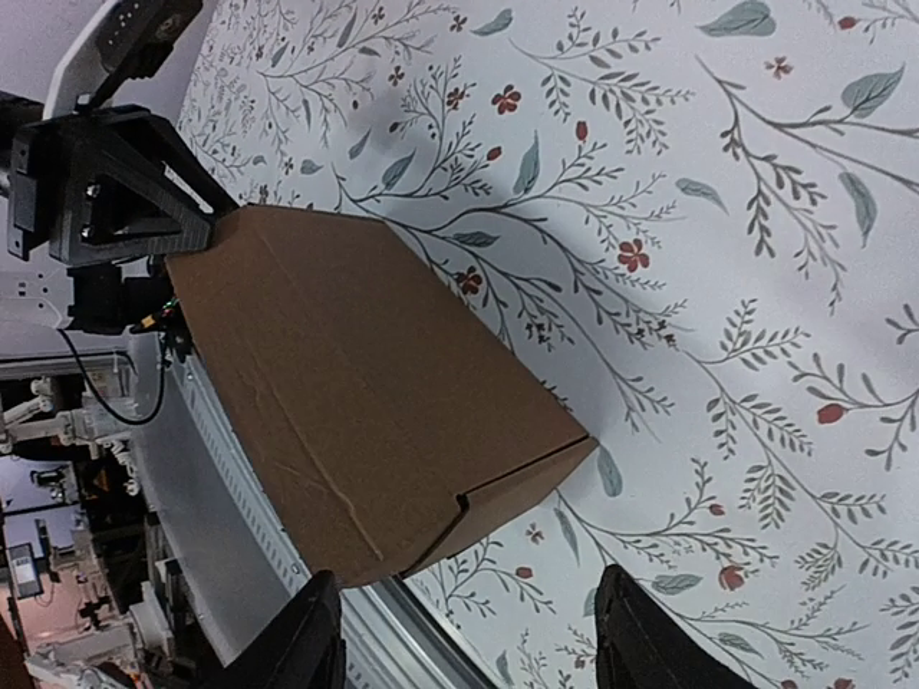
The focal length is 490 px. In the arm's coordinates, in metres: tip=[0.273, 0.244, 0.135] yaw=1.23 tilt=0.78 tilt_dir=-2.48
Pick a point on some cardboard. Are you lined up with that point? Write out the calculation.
Cardboard: pixel (394, 429)
Going straight down, the gripper lands at: (661, 453)
Offset right in the image ~ -0.060 m
Offset up in the image ~ 0.021 m
Image right, in the arm's axes = (cos(yaw), sin(yaw)) = (cos(1.23), sin(1.23)) = (0.334, 0.942)
Image up, in the arm's axes = (-sin(yaw), cos(yaw)) = (-0.942, 0.334)
Move = offset right * image right + offset up * image up = -0.060 * (0.334, 0.942) + 0.021 * (-0.942, 0.334) = (-0.040, -0.050) m
New position = tip + move = (0.273, 0.244) + (-0.040, -0.050) = (0.233, 0.194) m
Length of the move = sqrt((-0.040)**2 + (-0.050)**2) = 0.064 m
Lined up (within 0.02 m)? 0.064 >= 0.02, so no
